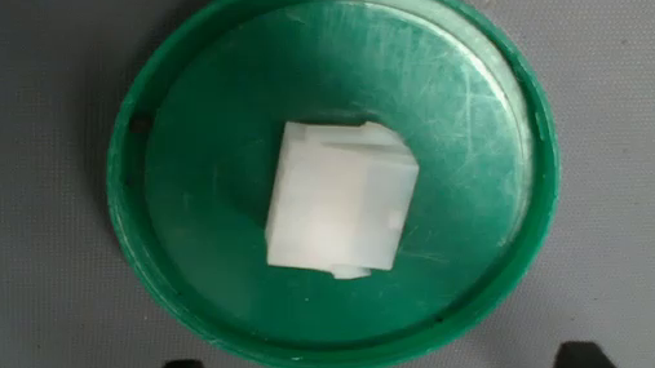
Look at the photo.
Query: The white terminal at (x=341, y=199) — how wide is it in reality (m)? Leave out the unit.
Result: 0.027
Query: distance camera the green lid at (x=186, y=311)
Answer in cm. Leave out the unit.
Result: 16.4
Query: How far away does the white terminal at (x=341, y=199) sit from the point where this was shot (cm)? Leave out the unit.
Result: 14.9
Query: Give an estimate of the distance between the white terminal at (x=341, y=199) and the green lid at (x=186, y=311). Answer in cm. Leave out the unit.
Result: 4.3
